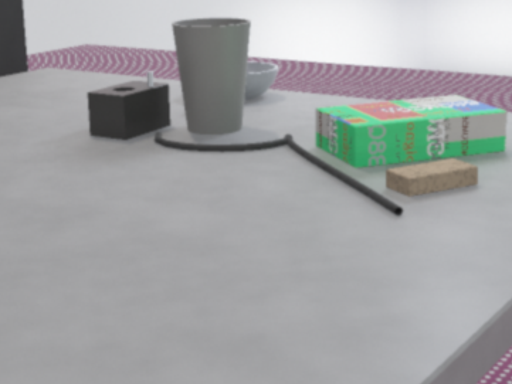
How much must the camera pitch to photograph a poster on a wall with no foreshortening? 16 degrees
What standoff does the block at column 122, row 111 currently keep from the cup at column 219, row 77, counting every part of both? 18 millimetres
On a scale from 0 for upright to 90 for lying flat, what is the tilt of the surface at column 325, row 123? 0 degrees
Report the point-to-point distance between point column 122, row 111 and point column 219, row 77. 99 millimetres
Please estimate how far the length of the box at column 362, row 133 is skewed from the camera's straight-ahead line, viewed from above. 71 degrees
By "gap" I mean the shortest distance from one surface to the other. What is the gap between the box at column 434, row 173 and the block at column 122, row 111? 292 millimetres
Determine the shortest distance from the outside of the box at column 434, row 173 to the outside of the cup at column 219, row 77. 237 millimetres
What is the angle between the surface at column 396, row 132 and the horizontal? 90 degrees
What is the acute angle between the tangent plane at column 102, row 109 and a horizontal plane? 90 degrees
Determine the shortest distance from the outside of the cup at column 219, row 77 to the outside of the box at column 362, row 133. 97 millimetres
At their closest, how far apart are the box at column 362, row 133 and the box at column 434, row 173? 53 millimetres
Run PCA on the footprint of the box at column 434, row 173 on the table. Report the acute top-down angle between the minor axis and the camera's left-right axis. 63 degrees
